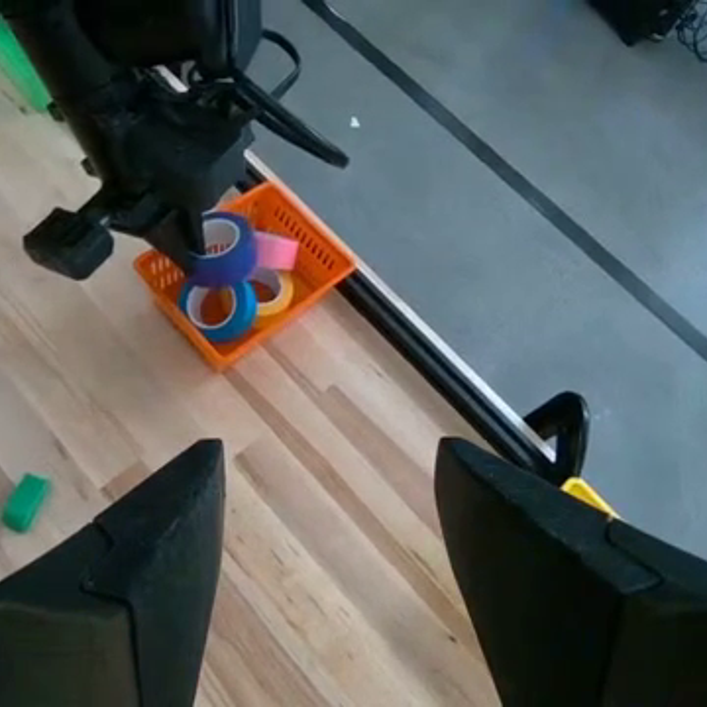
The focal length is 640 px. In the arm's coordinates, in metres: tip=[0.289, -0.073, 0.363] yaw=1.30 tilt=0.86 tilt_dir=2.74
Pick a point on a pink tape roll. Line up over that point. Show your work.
Pink tape roll: at (277, 248)
Going straight down, the gripper lands at: (214, 636)
Offset right in the picture: about 0.037 m
Offset up in the picture: about 0.299 m
Picture right, in the arm's axes = (cos(yaw), sin(yaw)) = (cos(1.30), sin(1.30)) = (0.267, 0.964)
Picture up, in the arm's axes = (-sin(yaw), cos(yaw)) = (-0.964, 0.267)
Move = offset right * picture right + offset up * picture up = 0.037 * (0.267, 0.964) + 0.299 * (-0.964, 0.267) = (-0.278, 0.116) m
Target = tip + move = (0.289, -0.073) + (-0.278, 0.116) = (0.011, 0.043) m
Distance to move = sqrt((-0.278)^2 + 0.116^2) = 0.301 m
Lined up already (within 0.02 m)? 0.301 >= 0.02, so no
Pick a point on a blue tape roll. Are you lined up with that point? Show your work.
Blue tape roll: at (224, 330)
Going straight down, the gripper lands at: (214, 636)
Offset right in the picture: about -0.004 m
Offset up in the picture: about 0.223 m
Picture right, in the arm's axes = (cos(yaw), sin(yaw)) = (cos(1.30), sin(1.30)) = (0.267, 0.964)
Picture up, in the arm's axes = (-sin(yaw), cos(yaw)) = (-0.964, 0.267)
Move = offset right * picture right + offset up * picture up = -0.004 * (0.267, 0.964) + 0.223 * (-0.964, 0.267) = (-0.216, 0.056) m
Target = tip + move = (0.289, -0.073) + (-0.216, 0.056) = (0.073, -0.017) m
Distance to move = sqrt((-0.216)^2 + 0.056^2) = 0.223 m
Lined up (within 0.02 m)? 0.223 >= 0.02, so no
